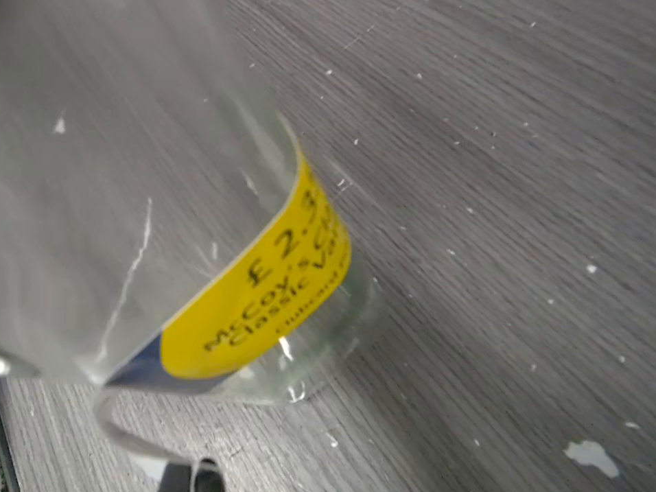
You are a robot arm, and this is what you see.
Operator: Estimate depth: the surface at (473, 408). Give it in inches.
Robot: 6.4 inches.
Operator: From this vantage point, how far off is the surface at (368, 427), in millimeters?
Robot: 166 millimeters.
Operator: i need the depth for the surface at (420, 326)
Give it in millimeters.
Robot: 171 millimeters.
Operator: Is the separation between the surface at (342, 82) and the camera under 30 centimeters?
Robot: Yes.
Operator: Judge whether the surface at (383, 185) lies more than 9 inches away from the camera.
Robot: No.
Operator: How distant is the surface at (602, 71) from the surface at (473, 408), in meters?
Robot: 0.112 meters.
